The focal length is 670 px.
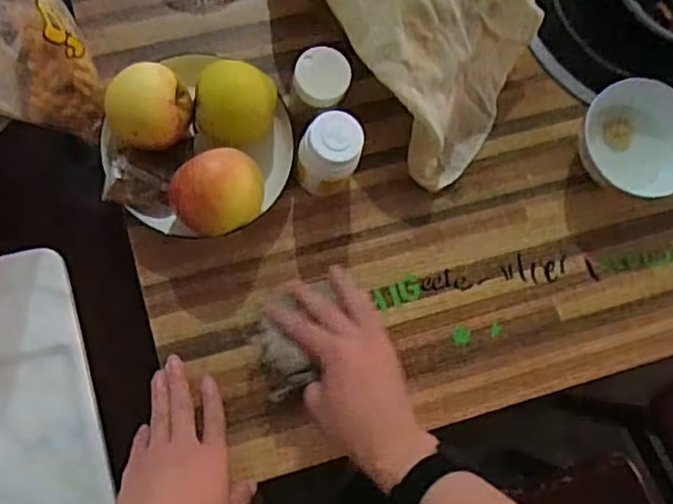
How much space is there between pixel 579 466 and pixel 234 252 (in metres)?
0.73

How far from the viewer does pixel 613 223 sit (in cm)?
67.8

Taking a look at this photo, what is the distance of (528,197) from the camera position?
2.210 feet

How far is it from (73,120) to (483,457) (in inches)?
41.29

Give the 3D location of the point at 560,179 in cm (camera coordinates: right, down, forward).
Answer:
(22.3, -7.3, 68.1)

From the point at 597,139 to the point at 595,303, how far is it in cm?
15.8

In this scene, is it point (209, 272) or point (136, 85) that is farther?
point (209, 272)

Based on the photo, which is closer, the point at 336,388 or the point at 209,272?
the point at 336,388

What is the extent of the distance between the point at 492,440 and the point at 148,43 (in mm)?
1025

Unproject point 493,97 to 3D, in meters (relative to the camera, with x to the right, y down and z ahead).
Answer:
(0.157, -0.155, 0.680)

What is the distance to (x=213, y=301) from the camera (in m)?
0.61

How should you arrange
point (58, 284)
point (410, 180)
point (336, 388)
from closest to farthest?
1. point (336, 388)
2. point (58, 284)
3. point (410, 180)

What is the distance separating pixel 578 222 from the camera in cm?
67.2

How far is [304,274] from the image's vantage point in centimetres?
62.8

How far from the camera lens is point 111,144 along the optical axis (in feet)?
1.94

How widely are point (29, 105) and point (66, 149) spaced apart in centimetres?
7.0

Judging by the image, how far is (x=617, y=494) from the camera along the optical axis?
102.9cm

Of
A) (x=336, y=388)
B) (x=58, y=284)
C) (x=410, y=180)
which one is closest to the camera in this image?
(x=336, y=388)

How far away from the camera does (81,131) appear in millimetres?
606

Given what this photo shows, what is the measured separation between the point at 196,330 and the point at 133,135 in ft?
0.59

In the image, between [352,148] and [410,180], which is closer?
[352,148]

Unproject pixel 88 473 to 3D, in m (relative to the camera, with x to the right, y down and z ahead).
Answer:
(-0.211, 0.188, 0.557)

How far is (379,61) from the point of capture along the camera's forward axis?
57.6 centimetres
